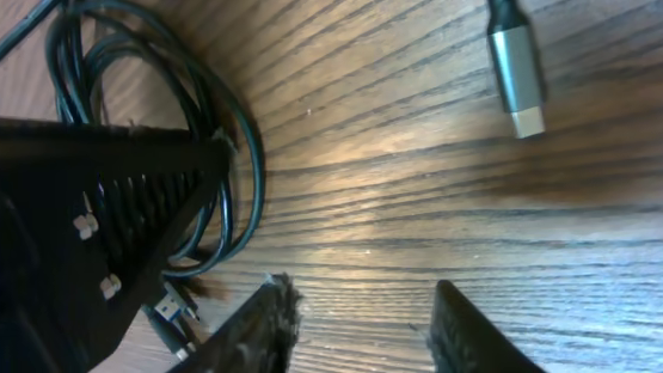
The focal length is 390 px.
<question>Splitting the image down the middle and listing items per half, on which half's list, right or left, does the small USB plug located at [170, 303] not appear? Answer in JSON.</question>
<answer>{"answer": "right"}</answer>
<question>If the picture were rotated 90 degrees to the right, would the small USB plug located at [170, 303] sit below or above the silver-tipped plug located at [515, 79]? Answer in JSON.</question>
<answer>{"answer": "above"}</answer>
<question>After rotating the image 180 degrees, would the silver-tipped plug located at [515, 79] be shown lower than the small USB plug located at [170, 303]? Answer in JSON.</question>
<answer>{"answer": "yes"}</answer>
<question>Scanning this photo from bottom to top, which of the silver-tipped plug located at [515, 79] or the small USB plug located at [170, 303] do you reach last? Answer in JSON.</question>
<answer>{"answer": "the silver-tipped plug"}</answer>
